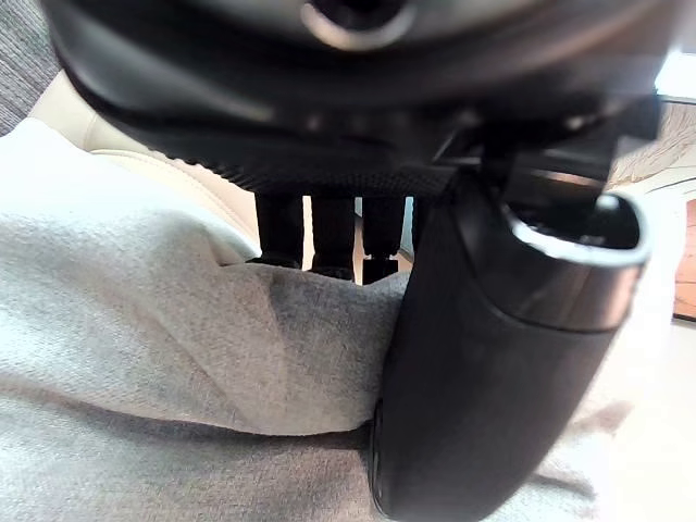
Using depth, how far is the spot at pixel (661, 257) from the grey cloth @ (163, 358)? A rough figure will do.
Straight line: 13 cm.
Which is further into the scene, the spot at pixel (215, 42) or the grey cloth @ (163, 358)?
The more distant is the grey cloth @ (163, 358).
Distance of the spot at pixel (215, 42) relative to the spot at pixel (518, 488)? A rough figure will do.
roughly 9 cm
Could you tell me how far apart the spot at pixel (265, 328) and the spot at pixel (369, 505) really are? A rough figure will do.
The distance is about 5 cm.
How far back from the lens is the spot at pixel (518, 488)? A rough figure will do.
Somewhere near 7 cm.
How much depth separates the spot at pixel (396, 37) from the spot at pixel (265, 328)? A rough figure will do.
3 cm, approximately.
